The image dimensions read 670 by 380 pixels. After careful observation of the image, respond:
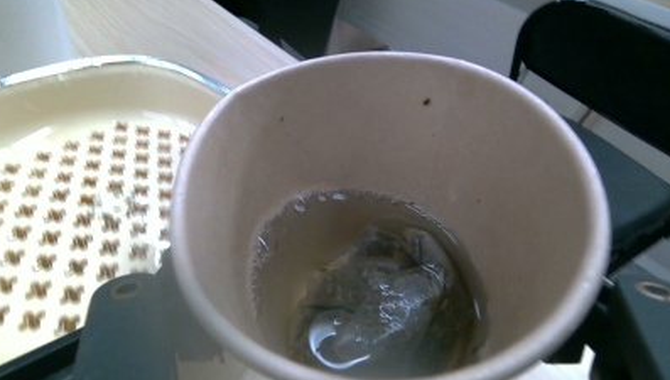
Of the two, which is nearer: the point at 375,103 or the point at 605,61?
the point at 375,103

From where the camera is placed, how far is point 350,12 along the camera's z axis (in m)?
1.774

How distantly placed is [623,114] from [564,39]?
0.175 m

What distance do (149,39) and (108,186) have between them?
395mm

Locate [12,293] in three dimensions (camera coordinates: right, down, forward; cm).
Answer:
(-10.9, 3.5, 12.1)

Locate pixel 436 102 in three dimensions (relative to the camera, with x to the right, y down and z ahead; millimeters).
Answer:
(28, -25, 103)

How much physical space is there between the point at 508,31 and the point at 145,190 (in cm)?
149.0

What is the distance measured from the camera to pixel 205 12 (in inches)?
22.24

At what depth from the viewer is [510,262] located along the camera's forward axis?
9.5cm

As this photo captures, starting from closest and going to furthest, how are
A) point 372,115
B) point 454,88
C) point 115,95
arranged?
point 454,88, point 372,115, point 115,95

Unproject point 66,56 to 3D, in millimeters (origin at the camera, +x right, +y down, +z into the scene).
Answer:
(-227, -113, 305)

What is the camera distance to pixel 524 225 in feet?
0.296

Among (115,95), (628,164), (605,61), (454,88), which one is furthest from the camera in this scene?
(628,164)

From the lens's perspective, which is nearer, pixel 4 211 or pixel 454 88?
pixel 454 88

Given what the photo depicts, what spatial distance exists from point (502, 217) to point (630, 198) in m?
0.986

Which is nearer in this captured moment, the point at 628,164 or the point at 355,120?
the point at 355,120

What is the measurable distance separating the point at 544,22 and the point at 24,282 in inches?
34.04

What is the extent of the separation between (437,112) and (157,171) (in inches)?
5.22

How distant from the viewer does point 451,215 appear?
5.08 inches

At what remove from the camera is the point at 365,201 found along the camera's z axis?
0.478 feet

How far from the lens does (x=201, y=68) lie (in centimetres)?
44.7

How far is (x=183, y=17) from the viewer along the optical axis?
1.764 feet

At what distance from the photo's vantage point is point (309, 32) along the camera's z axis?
1.515 metres
